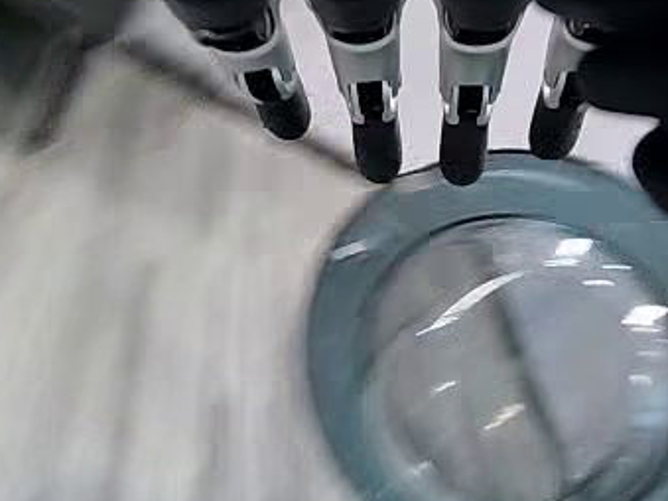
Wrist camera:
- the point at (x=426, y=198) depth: 53.9cm
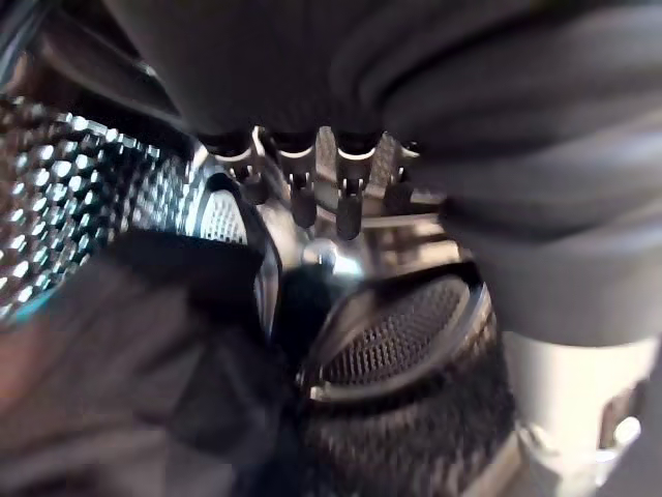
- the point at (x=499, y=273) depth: 7.3cm
